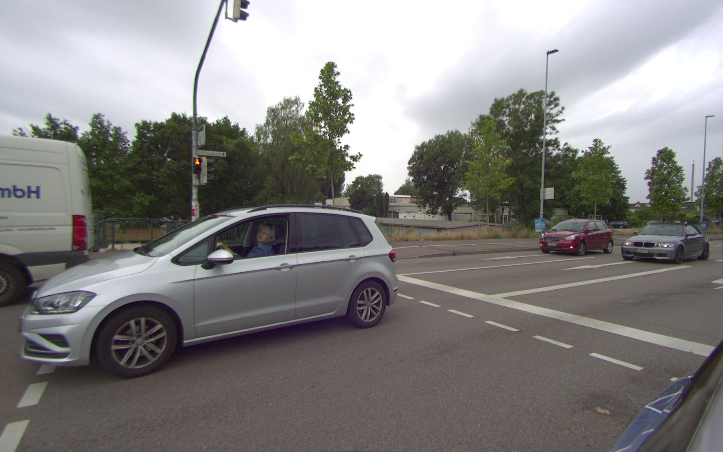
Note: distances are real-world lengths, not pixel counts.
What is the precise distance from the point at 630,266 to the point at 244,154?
1535 inches

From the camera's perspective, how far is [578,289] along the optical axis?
7815 mm

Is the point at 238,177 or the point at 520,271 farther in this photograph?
the point at 238,177

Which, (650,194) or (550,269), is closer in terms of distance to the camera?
(550,269)

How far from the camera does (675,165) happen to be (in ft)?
122

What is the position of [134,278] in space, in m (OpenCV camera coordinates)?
(-2.06, 0.50, 3.47)

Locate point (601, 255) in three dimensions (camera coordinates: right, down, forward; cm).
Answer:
(982, 132, 1496)

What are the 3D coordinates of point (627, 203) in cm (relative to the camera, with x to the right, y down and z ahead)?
(5618, -361, 7751)

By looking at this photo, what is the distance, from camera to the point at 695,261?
1311cm

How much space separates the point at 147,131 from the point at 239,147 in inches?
369

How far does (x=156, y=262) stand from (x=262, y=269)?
1.04m

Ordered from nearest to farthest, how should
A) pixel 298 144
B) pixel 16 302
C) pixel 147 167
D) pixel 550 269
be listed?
pixel 16 302 → pixel 550 269 → pixel 298 144 → pixel 147 167

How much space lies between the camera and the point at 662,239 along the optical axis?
1298 cm

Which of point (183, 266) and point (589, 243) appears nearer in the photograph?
point (183, 266)

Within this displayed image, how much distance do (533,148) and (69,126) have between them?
47505 millimetres

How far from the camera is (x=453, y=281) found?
8.52 metres

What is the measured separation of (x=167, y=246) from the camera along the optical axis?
471 cm

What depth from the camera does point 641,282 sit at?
29.1 feet

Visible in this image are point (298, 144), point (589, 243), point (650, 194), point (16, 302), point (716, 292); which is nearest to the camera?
point (16, 302)

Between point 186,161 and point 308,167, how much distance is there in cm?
2789

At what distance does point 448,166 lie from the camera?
170 ft

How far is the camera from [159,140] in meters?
37.2

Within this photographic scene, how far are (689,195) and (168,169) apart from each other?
165 ft
